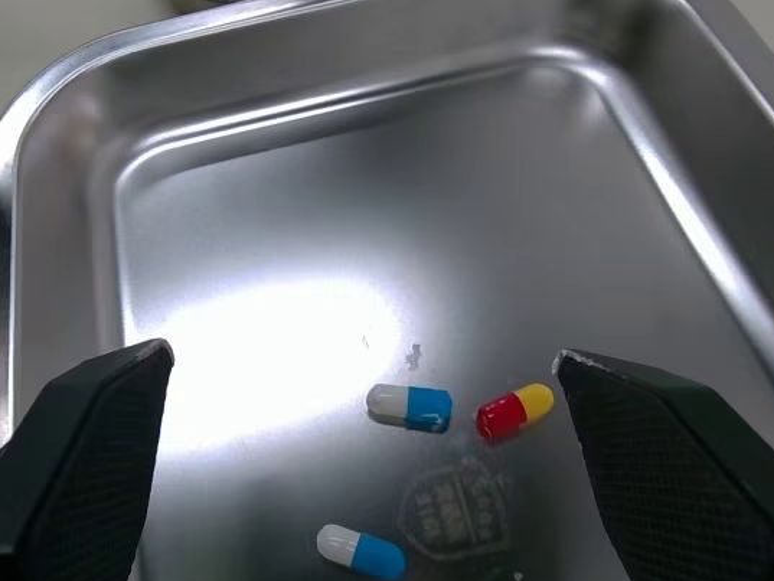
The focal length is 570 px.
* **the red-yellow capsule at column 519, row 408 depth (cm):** 13.3
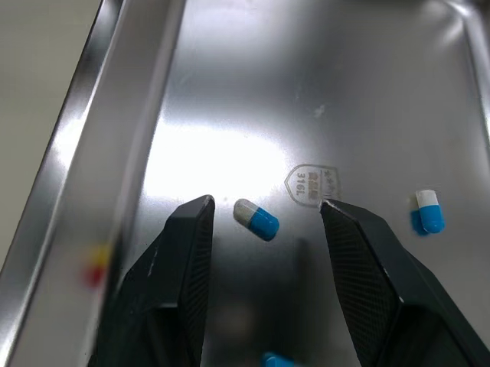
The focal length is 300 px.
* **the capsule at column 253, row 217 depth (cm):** 11.3
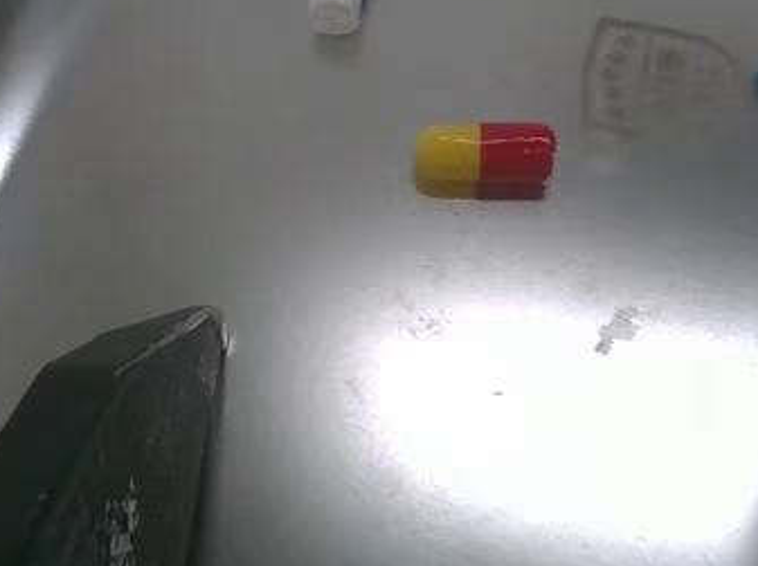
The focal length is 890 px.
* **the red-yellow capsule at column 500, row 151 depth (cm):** 10.9
